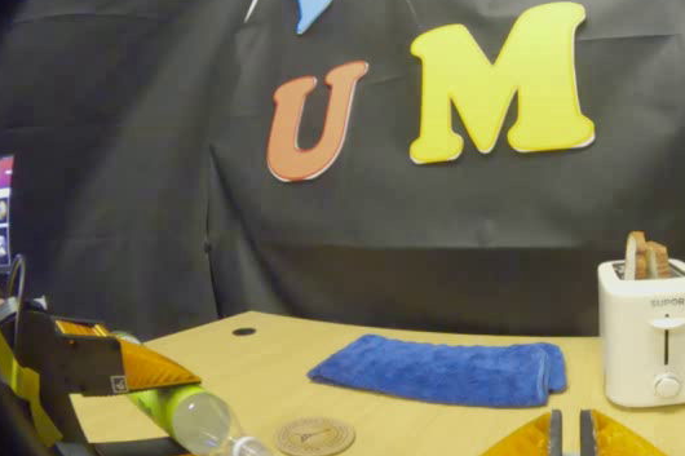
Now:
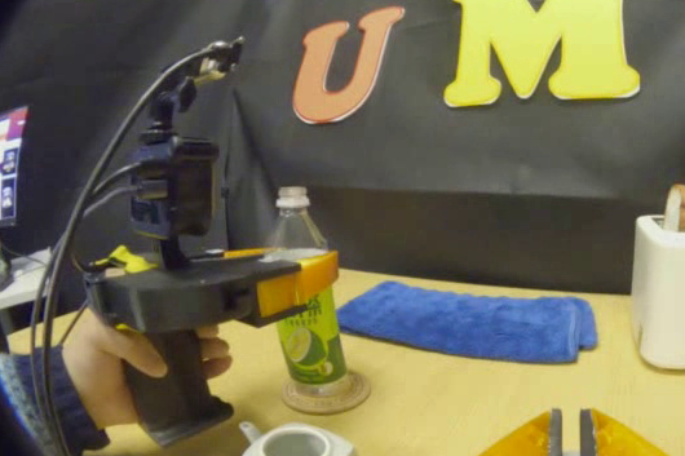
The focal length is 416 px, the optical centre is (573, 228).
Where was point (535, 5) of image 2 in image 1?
[491, 58]
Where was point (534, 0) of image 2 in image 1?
[489, 52]
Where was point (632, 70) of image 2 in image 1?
[586, 119]
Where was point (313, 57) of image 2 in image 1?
[284, 113]
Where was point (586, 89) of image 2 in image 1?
[543, 141]
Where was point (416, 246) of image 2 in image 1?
[394, 297]
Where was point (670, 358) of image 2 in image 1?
[632, 398]
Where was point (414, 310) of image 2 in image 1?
[393, 362]
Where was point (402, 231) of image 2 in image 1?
[379, 284]
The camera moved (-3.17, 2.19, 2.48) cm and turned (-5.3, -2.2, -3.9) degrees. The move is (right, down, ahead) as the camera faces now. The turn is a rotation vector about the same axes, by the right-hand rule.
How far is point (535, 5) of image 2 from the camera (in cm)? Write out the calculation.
Same point in image 1: (491, 58)
Lens distortion: too large to triangulate
Estimated depth ~ 63.3 cm
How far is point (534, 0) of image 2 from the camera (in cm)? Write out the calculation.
Same point in image 1: (489, 52)
Lens distortion: too large to triangulate
Estimated depth ~ 63.3 cm
